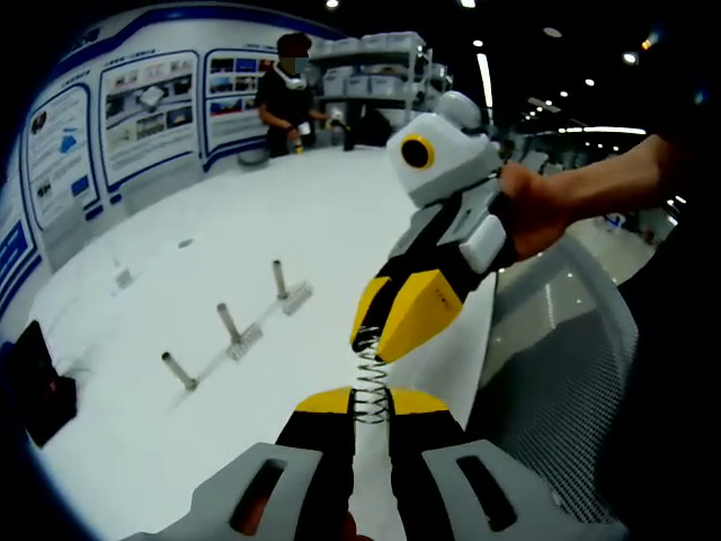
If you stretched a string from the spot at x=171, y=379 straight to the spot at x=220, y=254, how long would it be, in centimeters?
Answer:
26.5 cm
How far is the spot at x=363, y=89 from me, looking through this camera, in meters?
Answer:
2.003 m
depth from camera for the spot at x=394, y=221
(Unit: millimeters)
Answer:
533 mm
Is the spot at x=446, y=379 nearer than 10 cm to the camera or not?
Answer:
no
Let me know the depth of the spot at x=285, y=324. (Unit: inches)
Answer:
11.1 in
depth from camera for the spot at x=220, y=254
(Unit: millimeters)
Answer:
395 mm
